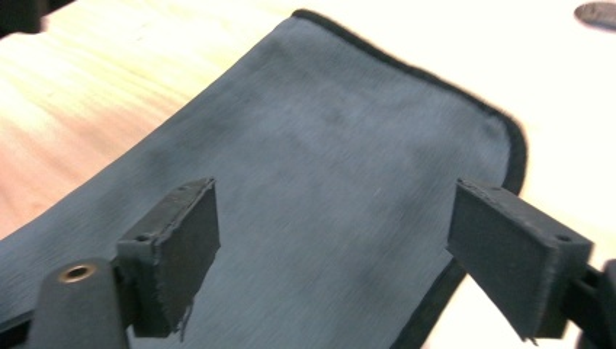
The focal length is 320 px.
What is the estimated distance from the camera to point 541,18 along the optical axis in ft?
0.894

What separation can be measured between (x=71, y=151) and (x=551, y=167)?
338 mm

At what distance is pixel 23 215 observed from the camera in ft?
0.708

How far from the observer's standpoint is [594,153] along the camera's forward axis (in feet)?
0.622

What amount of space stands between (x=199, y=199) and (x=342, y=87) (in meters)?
0.187

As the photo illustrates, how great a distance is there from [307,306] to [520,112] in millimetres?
191

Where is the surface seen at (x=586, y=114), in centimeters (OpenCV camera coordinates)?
(18.5, -4.1, 20.7)

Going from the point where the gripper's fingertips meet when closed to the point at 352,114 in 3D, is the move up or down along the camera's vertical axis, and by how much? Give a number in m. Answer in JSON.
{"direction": "up", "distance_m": 0.053}

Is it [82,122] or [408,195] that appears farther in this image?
[82,122]

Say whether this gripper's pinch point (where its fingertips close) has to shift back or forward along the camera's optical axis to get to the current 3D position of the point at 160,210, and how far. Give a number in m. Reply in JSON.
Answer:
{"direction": "back", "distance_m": 0.036}

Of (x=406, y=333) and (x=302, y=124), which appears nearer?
(x=406, y=333)

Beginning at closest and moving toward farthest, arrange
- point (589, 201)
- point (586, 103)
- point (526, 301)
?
point (526, 301) < point (589, 201) < point (586, 103)

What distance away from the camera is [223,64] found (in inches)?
11.37

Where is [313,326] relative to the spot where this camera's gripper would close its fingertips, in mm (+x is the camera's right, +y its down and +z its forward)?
(-6, 64, 38)

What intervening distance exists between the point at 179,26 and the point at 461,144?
12.14 inches

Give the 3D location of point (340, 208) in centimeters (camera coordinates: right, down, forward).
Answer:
(2.0, 1.9, 18.4)

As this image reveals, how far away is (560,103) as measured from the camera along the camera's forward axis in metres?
0.215

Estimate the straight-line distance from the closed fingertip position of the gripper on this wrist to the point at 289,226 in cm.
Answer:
7.5

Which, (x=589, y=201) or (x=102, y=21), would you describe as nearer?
(x=589, y=201)

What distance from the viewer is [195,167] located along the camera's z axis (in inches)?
8.51

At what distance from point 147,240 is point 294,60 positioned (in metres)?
0.217

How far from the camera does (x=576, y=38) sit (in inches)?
9.93

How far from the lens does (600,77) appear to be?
0.225 m

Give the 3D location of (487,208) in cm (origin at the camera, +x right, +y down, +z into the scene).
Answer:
(4.6, 0.8, 7.9)

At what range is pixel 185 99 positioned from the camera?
0.875ft

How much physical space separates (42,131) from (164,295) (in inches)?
11.22

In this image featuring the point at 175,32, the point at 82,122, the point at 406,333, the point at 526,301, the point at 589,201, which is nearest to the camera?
the point at 526,301
